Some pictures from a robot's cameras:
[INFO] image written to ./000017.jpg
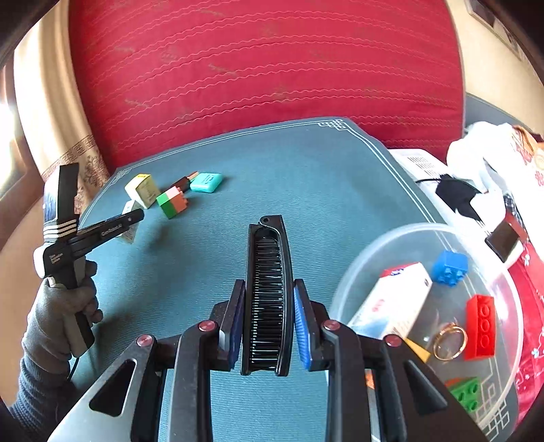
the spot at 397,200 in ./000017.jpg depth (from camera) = 10 in.
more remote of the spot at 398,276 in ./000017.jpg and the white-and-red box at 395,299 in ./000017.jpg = The spot at 398,276 in ./000017.jpg.
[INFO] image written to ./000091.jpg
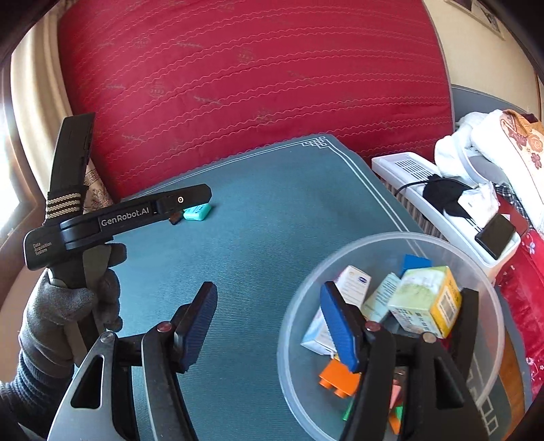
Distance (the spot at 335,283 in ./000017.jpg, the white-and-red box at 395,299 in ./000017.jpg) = 3 in.
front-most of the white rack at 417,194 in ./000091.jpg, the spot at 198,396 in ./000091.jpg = The spot at 198,396 in ./000091.jpg.
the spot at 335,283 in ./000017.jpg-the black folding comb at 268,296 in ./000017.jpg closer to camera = The black folding comb at 268,296 in ./000017.jpg.
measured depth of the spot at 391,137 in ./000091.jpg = 26 in.
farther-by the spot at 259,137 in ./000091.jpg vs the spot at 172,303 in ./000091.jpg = 15 in.
